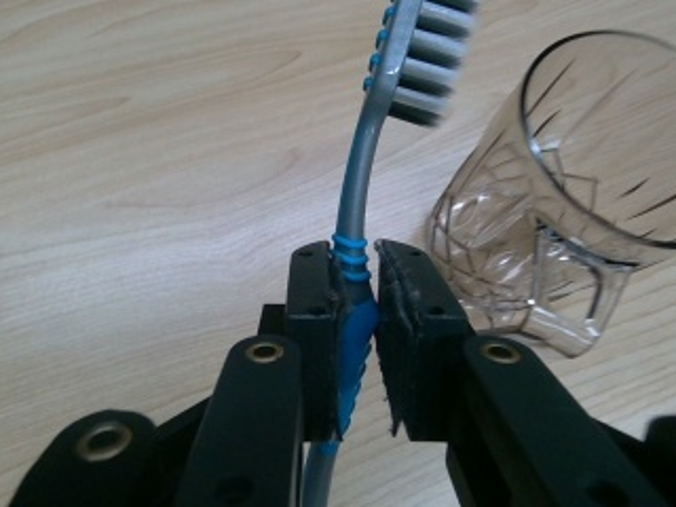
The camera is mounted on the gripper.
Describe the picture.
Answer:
A black gripper holds a blue and grey toothbrush above a light wood-grain surface, with a clear patterned cup to the right.
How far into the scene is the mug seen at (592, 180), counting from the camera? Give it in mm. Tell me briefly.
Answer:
209 mm, roughly.
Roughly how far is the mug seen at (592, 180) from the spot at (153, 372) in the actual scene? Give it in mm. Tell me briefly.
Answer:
Roughly 210 mm.
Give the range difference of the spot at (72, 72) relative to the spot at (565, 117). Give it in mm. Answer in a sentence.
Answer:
The spot at (72, 72) sits 41 mm further back.
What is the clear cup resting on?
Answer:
The clear cup is on a light wood-grain surface.
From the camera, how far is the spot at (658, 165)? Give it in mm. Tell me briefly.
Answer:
About 179 mm.
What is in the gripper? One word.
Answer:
Toothbrush
